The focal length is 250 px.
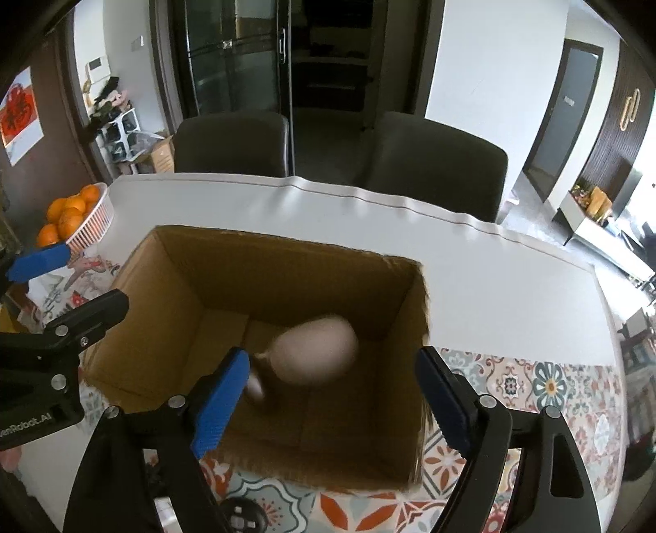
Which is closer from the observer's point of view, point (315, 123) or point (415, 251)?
point (415, 251)

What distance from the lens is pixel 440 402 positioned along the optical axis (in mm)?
80

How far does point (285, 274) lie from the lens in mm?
214

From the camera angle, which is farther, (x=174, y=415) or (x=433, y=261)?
(x=433, y=261)

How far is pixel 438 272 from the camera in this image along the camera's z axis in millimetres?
365

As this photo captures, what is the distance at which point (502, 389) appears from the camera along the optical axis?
256mm

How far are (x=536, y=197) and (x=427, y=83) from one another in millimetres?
2245

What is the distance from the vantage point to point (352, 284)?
208 mm

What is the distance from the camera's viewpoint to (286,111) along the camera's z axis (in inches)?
46.03

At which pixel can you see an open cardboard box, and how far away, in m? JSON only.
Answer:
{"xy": [176, 254], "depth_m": 0.212}

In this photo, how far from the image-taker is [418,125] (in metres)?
0.511

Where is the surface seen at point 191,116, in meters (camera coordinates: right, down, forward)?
(-0.946, -1.116, 1.236)

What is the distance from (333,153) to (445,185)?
1656mm

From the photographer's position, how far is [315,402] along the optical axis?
245 mm

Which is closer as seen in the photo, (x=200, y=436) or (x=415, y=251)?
(x=200, y=436)

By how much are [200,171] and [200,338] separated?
49.7 cm

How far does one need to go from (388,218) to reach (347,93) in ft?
9.314

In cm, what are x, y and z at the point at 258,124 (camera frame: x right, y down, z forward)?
(-16.4, -35.8, 47.4)

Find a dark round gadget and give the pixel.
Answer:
[242,513]
